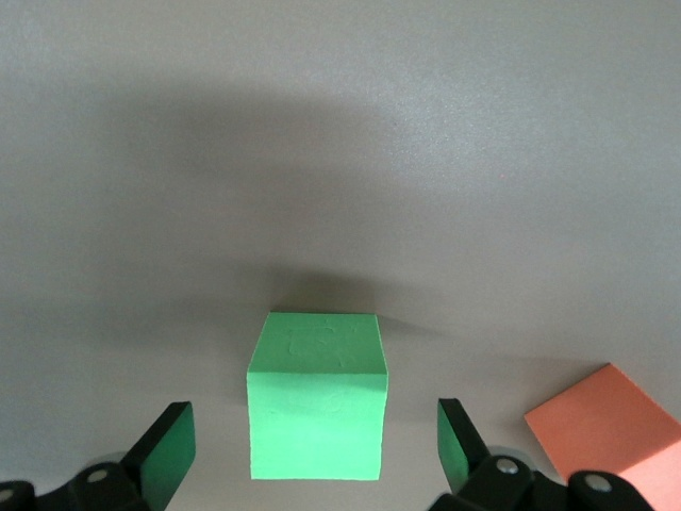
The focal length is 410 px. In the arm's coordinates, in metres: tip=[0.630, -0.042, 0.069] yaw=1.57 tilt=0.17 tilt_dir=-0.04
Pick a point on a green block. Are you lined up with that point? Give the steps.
Green block: pixel (317, 372)
Going straight down, the gripper lands at: (318, 384)
Gap right in the picture ≈ 0.000 m
Gap up in the picture ≈ 0.005 m
Picture right, in the arm's axes = (cos(yaw), sin(yaw)) = (cos(1.57), sin(1.57)) = (0.001, 1.000)
Picture up, in the arm's axes = (-sin(yaw), cos(yaw)) = (-1.000, 0.001)
Move = gap right × picture right + gap up × picture up = 0.000 × (0.001, 1.000) + 0.005 × (-1.000, 0.001) = (-0.005, 0.000) m
Goal = tip + move = (0.630, -0.042) + (-0.005, 0.000) = (0.625, -0.042) m
Length of the move = √((-0.005)² + 0.000²) = 0.005 m
Lined up (within 0.02 m)? 0.005 < 0.02, so yes
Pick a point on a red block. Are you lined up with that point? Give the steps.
Red block: pixel (601, 425)
Going straight down, the gripper lands at: (318, 384)
Gap right in the picture ≈ 0.147 m
Gap up in the picture ≈ -0.043 m
Picture right, in the arm's axes = (cos(yaw), sin(yaw)) = (cos(1.57), sin(1.57)) = (0.001, 1.000)
Picture up, in the arm's axes = (-sin(yaw), cos(yaw)) = (-1.000, 0.001)
Move = gap right × picture right + gap up × picture up = 0.147 × (0.001, 1.000) + (-0.043) × (-1.000, 0.001) = (0.043, 0.147) m
Goal = tip + move = (0.630, -0.042) + (0.043, 0.147) = (0.673, 0.105) m
Length of the move = √(0.043² + 0.147²) = 0.153 m
Lined up (within 0.02 m)? 0.153 ≥ 0.02, so no
